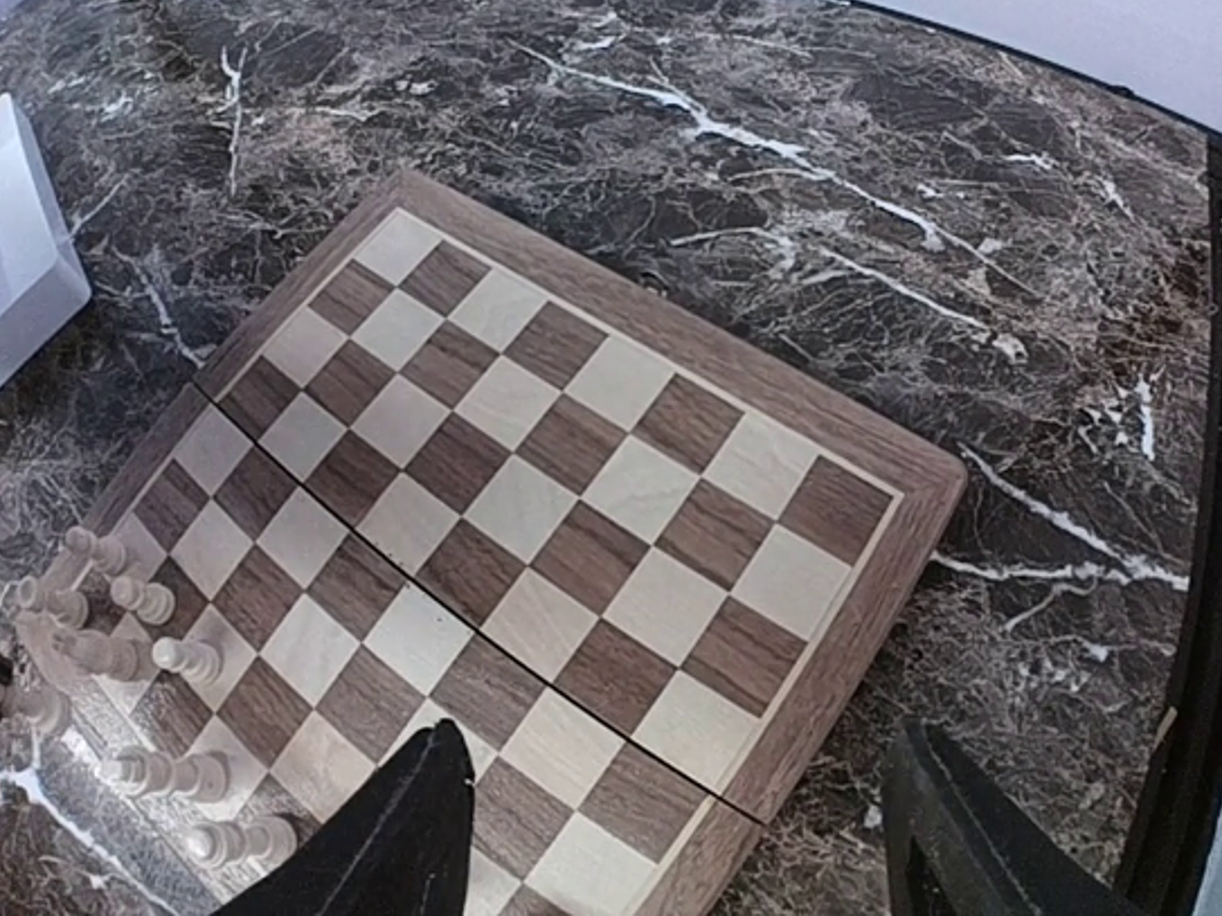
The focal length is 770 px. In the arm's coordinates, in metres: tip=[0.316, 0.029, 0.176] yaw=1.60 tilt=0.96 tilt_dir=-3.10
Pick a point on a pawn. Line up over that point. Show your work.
Pawn: at (147, 599)
Where the gripper would land: (683, 774)
Gap right in the picture ≈ -0.199 m
Gap up in the picture ≈ 0.042 m
Picture right, in the arm's axes = (cos(yaw), sin(yaw)) = (cos(1.60), sin(1.60)) = (-0.029, 1.000)
Picture up, in the arm's axes = (-sin(yaw), cos(yaw)) = (-1.000, -0.029)
Move = gap right × picture right + gap up × picture up = -0.199 × (-0.029, 1.000) + 0.042 × (-1.000, -0.029) = (-0.036, -0.200) m
Goal = tip + move = (0.316, 0.029) + (-0.036, -0.200) = (0.280, -0.171) m
Length of the move = √((-0.036)² + (-0.200)²) = 0.203 m
Lined up already (within 0.02 m)? 0.203 ≥ 0.02, so no
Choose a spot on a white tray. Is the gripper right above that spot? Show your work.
White tray: at (32, 286)
Where the gripper would land: (683, 774)
Gap right in the picture ≈ -0.347 m
Gap up in the picture ≈ 0.195 m
Picture right, in the arm's axes = (cos(yaw), sin(yaw)) = (cos(1.60), sin(1.60)) = (-0.029, 1.000)
Picture up, in the arm's axes = (-sin(yaw), cos(yaw)) = (-1.000, -0.029)
Move = gap right × picture right + gap up × picture up = -0.347 × (-0.029, 1.000) + 0.195 × (-1.000, -0.029) = (-0.185, -0.353) m
Goal = tip + move = (0.316, 0.029) + (-0.185, -0.353) = (0.131, -0.324) m
Length of the move = √((-0.185)² + (-0.353)²) = 0.399 m
Lined up (within 0.02 m)? 0.399 ≥ 0.02, so no
